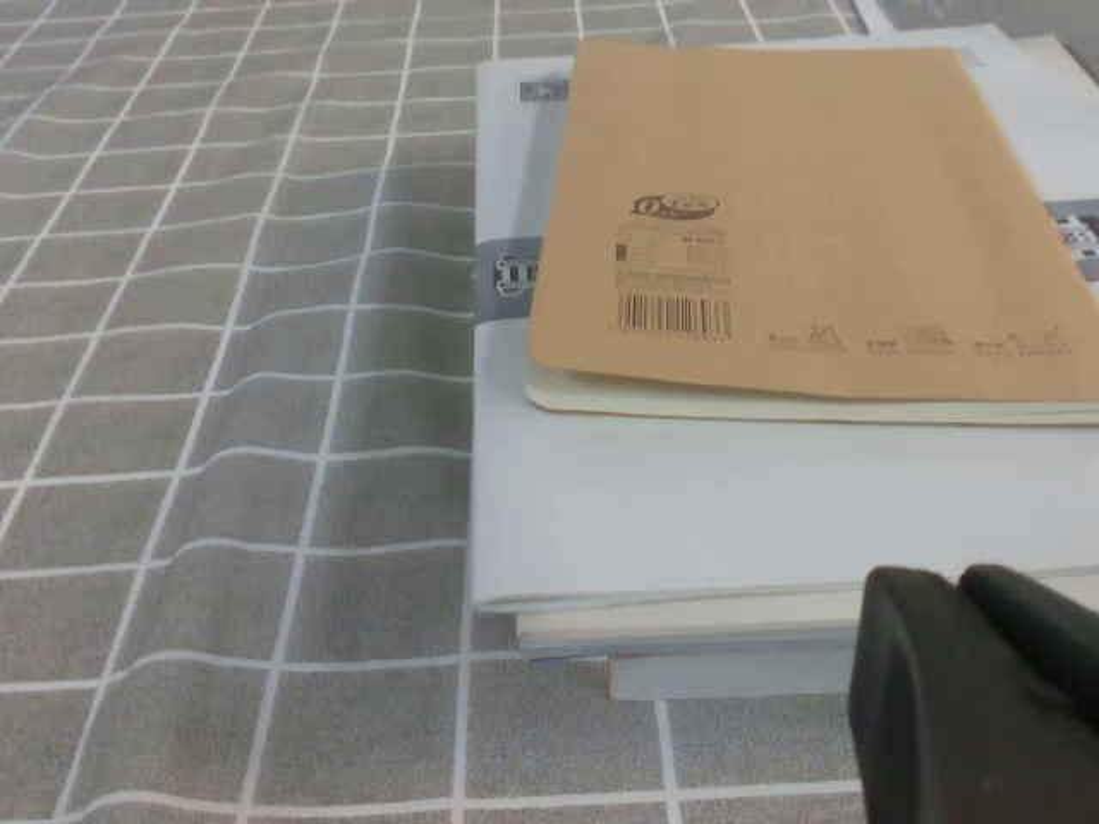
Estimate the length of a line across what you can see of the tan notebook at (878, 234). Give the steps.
Actual size ≈ 14.0 cm
Opposite edges: (549, 226), (1059, 239)
Size in pixels = √((1059 − 549)² + (239 − 226)²) = 510 px
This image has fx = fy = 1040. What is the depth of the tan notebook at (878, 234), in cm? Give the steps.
Depth = focal length × actual size / size in pixels = 1040 × 14.0 / 510 = 28.5 cm
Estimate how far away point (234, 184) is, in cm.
47.3
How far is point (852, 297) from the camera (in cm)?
27.0
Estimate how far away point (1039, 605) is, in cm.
10.2
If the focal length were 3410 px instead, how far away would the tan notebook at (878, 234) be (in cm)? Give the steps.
Depth = focal length × actual size / size in pixels = 3410 × 14.0 / 510 = 93.6 cm
